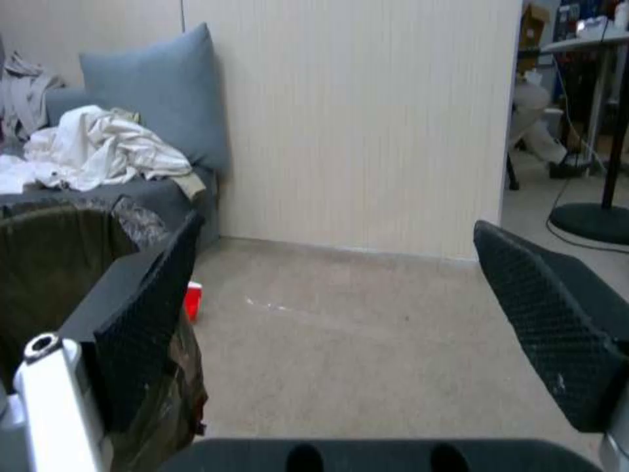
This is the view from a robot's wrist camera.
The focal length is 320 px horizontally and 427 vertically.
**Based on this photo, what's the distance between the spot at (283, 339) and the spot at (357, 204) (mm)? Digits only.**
609

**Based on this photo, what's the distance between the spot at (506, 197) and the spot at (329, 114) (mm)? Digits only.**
1369

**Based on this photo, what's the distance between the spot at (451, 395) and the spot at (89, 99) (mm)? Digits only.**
1674

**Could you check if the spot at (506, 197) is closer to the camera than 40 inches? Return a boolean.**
False

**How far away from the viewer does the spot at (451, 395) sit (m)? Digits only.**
0.725

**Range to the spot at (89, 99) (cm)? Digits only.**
142.5

